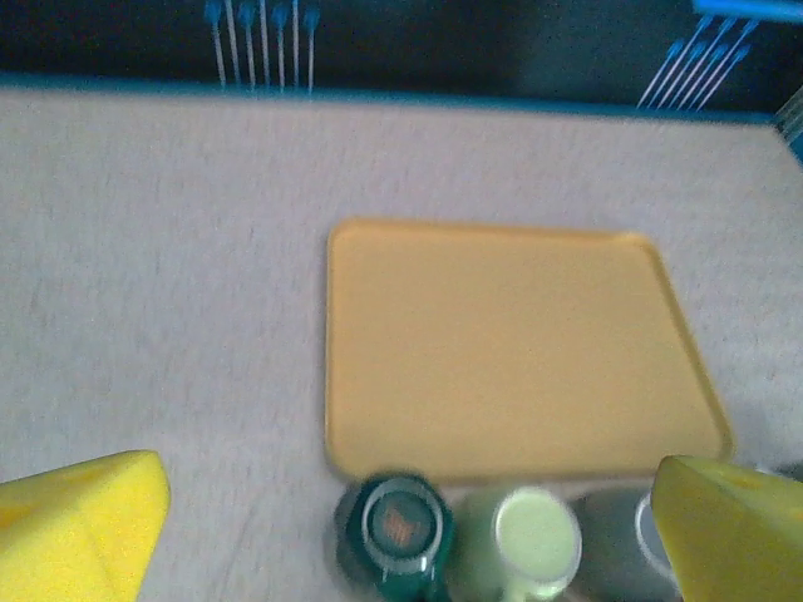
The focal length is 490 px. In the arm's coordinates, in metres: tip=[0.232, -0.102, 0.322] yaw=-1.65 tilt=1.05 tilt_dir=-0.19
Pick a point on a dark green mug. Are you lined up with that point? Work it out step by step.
Dark green mug: at (394, 526)
Where the gripper would land if lowered vertically: (326, 572)
Gap right in the picture ≈ 0.032 m
Gap up in the picture ≈ 0.019 m
Picture right, in the arm's axes = (cos(yaw), sin(yaw)) = (cos(-1.65), sin(-1.65)) = (-0.079, -0.997)
Picture up, in the arm's axes = (-sin(yaw), cos(yaw)) = (0.997, -0.079)
Move = gap right × picture right + gap up × picture up = 0.032 × (-0.079, -0.997) + 0.019 × (0.997, -0.079) = (0.016, -0.033) m
New position = tip + move = (0.232, -0.102) + (0.016, -0.033) = (0.248, -0.135) m
Distance to move = √(0.016² + (-0.033)²) = 0.037 m
Lined up (within 0.02 m)? 0.037 ≥ 0.02, so no
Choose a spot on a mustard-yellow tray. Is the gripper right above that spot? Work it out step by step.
Mustard-yellow tray: at (494, 351)
Where the gripper would land if lowered vertically: (326, 572)
Gap right in the picture ≈ 0.143 m
Gap up in the picture ≈ 0.190 m
Picture right, in the arm's axes = (cos(yaw), sin(yaw)) = (cos(-1.65), sin(-1.65)) = (-0.079, -0.997)
Picture up, in the arm's axes = (-sin(yaw), cos(yaw)) = (0.997, -0.079)
Move = gap right × picture right + gap up × picture up = 0.143 × (-0.079, -0.997) + 0.190 × (0.997, -0.079) = (0.178, -0.158) m
New position = tip + move = (0.232, -0.102) + (0.178, -0.158) = (0.410, -0.260) m
Distance to move = √(0.178² + (-0.158)²) = 0.238 m
Lined up (within 0.02 m)? 0.238 ≥ 0.02, so no
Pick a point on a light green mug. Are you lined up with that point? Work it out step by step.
Light green mug: at (517, 548)
Where the gripper would land if lowered vertically: (326, 572)
Gap right in the picture ≈ 0.108 m
Gap up in the picture ≈ 0.010 m
Picture right, in the arm's axes = (cos(yaw), sin(yaw)) = (cos(-1.65), sin(-1.65)) = (-0.079, -0.997)
Picture up, in the arm's axes = (-sin(yaw), cos(yaw)) = (0.997, -0.079)
Move = gap right × picture right + gap up × picture up = 0.108 × (-0.079, -0.997) + 0.010 × (0.997, -0.079) = (0.001, -0.108) m
New position = tip + move = (0.232, -0.102) + (0.001, -0.108) = (0.233, -0.210) m
Distance to move = √(0.001² + (-0.108)²) = 0.108 m
Lined up (within 0.02 m)? 0.108 ≥ 0.02, so no
